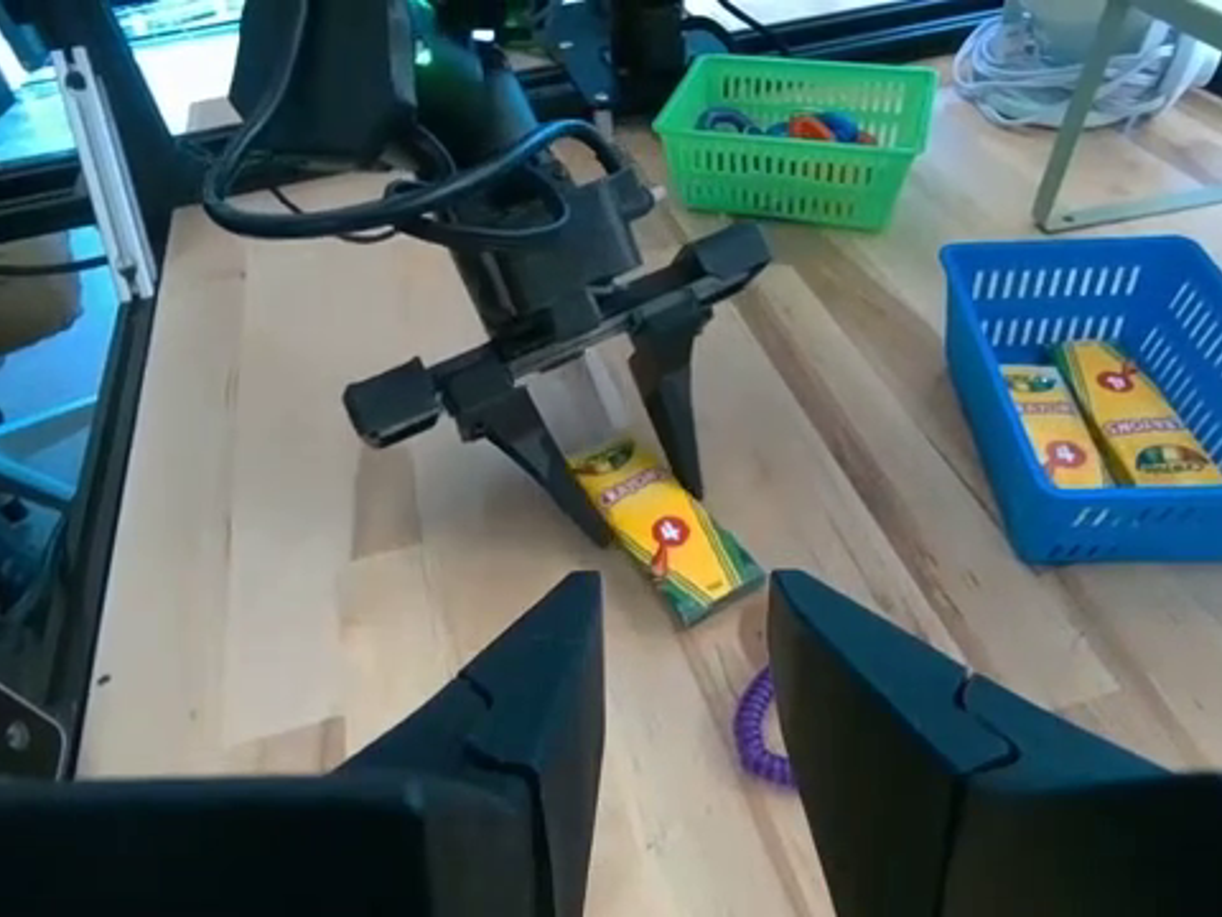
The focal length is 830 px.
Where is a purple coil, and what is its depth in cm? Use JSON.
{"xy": [767, 765], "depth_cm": 26.8}
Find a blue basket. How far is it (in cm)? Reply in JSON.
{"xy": [1141, 294], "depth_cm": 37.6}
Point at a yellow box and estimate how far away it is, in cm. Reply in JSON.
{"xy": [1157, 457], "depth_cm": 33.1}
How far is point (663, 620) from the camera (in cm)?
31.6
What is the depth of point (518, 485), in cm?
36.9
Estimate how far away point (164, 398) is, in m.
0.428
